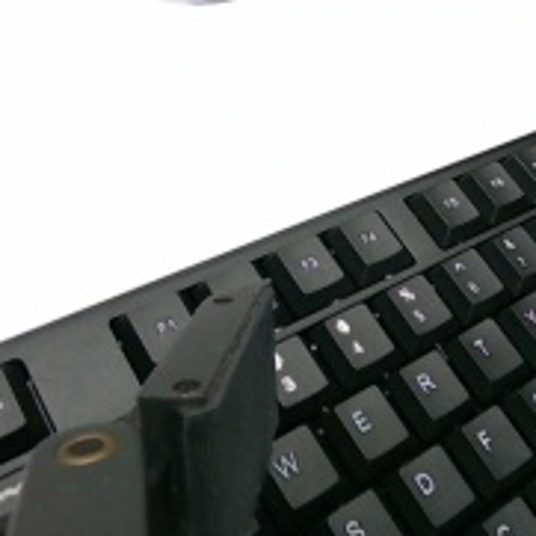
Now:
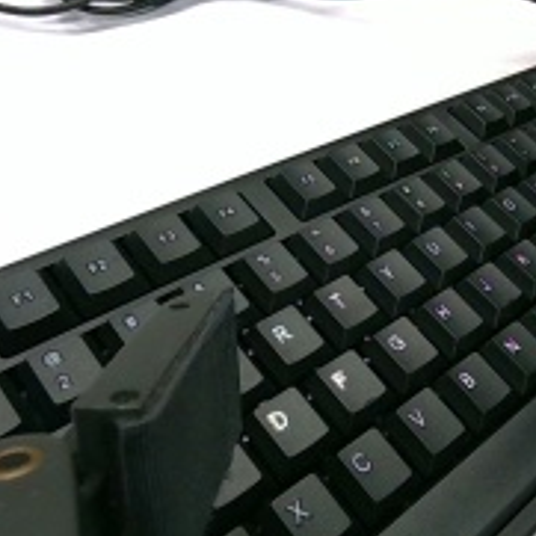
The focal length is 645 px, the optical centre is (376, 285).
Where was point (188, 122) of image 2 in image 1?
[314, 116]
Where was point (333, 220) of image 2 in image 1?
[475, 251]
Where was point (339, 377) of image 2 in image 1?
[484, 437]
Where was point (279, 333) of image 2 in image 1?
[424, 382]
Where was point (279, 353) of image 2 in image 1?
[424, 406]
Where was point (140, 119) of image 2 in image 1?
[266, 110]
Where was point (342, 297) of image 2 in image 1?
[486, 344]
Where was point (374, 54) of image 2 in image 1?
[503, 45]
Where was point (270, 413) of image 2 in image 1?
[416, 474]
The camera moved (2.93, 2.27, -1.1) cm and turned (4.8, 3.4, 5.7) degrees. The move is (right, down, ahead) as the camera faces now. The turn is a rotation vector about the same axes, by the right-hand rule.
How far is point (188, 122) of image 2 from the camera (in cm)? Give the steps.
Same point in image 1: (314, 116)
Lens distortion: small
With the camera's turn undone = (314, 116) rotated by (-4.8, -3.4, -5.7) degrees = (263, 180)
Parallax in x = 263 - 188 = 75 px
Pixels from centre = 263 - 376 = -113 px
Depth = (focal length * move right - pixels from centre * move ahead) / parallax = (645 * 2.93 - (-113) * (-1.1)) / 75 = (1889.85 - 124.3) / 75 = 1765.55 / 75 = 23.5 cm
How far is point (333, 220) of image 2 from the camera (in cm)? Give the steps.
Same point in image 1: (475, 251)
Lens distortion: small
With the camera's turn undone = (475, 251) rotated by (-4.8, -3.4, -5.7) degrees = (435, 297)
Parallax in x = 435 - 333 = 102 px
Pixels from centre = 435 - 376 = 59 px
Depth = (focal length * move right - pixels from centre * move ahead) / parallax = (645 * 2.93 - 59 * (-1.1)) / 102 = (1889.85 - (-64.9)) / 102 = 1954.75 / 102 = 19.2 cm
